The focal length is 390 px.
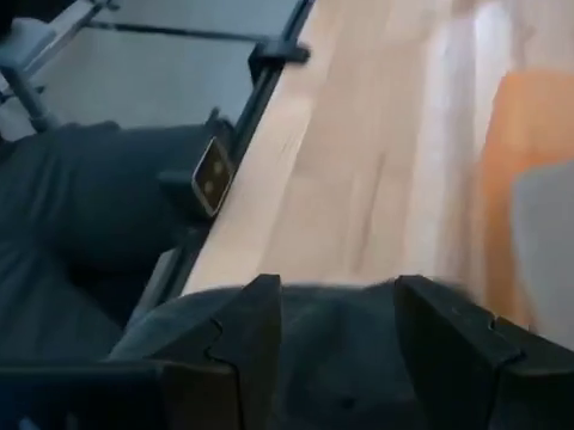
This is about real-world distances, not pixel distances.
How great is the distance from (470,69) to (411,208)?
0.590 feet

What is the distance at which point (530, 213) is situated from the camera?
208mm

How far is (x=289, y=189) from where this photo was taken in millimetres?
307

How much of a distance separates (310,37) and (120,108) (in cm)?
156.6

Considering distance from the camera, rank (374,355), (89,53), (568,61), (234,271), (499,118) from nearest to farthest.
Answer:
(374,355) → (234,271) → (499,118) → (568,61) → (89,53)

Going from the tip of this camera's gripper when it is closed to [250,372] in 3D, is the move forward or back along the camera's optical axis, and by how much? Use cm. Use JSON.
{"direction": "back", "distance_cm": 4.0}

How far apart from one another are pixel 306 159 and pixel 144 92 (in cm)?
171.5

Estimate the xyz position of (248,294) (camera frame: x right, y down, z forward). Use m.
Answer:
(-0.009, 0.018, 0.088)

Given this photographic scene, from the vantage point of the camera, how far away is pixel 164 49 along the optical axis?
200.7 centimetres

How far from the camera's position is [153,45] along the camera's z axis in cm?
204.2

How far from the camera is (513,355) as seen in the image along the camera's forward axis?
60 mm

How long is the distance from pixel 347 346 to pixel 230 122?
23.5 cm

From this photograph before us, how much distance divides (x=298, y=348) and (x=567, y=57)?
38.4 cm

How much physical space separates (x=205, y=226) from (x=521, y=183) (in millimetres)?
213

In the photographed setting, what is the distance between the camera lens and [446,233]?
10.60 inches

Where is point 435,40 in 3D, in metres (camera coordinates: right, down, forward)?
(0.156, -0.183, 0.400)

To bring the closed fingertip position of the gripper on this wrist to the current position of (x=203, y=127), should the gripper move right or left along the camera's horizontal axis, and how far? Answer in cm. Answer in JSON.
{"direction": "left", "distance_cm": 7.7}

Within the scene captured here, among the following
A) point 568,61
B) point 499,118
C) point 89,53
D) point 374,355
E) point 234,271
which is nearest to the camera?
point 374,355

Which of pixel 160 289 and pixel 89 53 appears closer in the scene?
pixel 160 289

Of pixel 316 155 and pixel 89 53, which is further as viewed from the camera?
pixel 89 53

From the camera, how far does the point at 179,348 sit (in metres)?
0.064

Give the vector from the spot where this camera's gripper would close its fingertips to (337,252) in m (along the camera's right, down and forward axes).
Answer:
(0.021, 0.007, 0.162)

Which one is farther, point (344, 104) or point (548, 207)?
point (344, 104)

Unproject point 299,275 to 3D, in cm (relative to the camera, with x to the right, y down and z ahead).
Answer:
(0.9, 4.1, 26.3)

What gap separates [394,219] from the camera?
280 millimetres

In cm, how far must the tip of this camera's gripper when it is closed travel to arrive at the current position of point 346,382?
11.0

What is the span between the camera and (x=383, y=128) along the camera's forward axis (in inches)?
13.15
